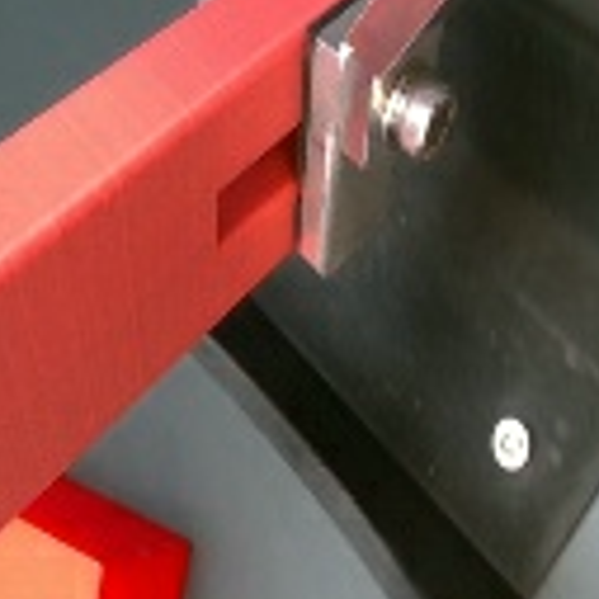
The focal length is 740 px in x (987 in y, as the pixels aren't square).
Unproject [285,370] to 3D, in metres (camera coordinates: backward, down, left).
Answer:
(-0.217, 0.016, 0.004)

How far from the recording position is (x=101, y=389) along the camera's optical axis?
0.381 ft

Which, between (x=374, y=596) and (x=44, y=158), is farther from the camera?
(x=374, y=596)

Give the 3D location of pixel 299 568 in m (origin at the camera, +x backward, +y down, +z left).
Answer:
(-0.244, 0.067, 0.000)

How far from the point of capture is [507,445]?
0.681 ft

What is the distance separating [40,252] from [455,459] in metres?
0.150

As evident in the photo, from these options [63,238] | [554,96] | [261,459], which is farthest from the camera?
[261,459]

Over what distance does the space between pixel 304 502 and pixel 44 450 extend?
0.144 metres

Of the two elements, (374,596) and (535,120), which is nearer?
(535,120)

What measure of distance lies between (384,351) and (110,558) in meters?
0.098

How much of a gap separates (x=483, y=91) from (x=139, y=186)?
133mm

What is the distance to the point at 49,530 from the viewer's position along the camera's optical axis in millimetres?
233

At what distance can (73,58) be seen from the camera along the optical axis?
0.307 meters

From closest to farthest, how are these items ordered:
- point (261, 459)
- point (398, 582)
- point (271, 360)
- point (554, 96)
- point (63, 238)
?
1. point (63, 238)
2. point (398, 582)
3. point (554, 96)
4. point (271, 360)
5. point (261, 459)

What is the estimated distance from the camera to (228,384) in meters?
0.195

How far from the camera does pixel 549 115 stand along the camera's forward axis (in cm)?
19.8

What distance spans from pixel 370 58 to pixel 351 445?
10.6 centimetres

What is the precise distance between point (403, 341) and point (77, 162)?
141 mm

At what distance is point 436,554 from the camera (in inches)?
7.32

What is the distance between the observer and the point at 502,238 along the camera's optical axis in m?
0.217

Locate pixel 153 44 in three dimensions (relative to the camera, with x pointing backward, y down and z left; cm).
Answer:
(-11.8, -3.0, 2.3)

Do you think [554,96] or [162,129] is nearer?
[162,129]

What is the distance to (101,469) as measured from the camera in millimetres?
284
